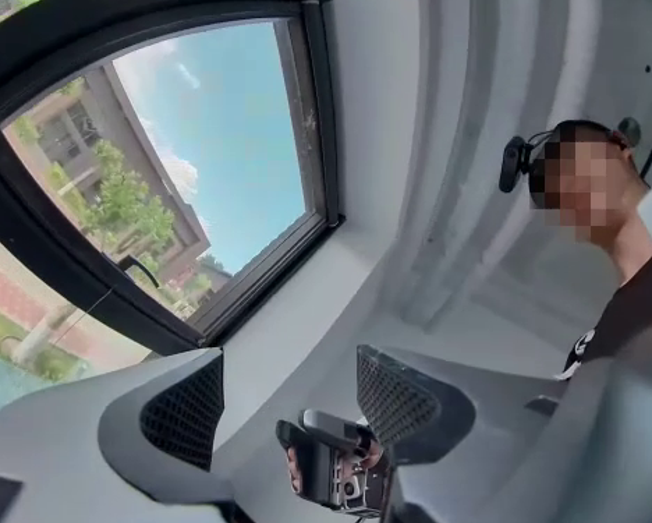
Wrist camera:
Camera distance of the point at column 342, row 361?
approx. 1469 mm
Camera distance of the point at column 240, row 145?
approx. 485 mm
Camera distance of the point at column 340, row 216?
approx. 928 mm
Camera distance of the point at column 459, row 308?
approx. 1167 mm
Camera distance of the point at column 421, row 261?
approx. 1116 mm
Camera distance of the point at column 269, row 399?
approx. 558 mm
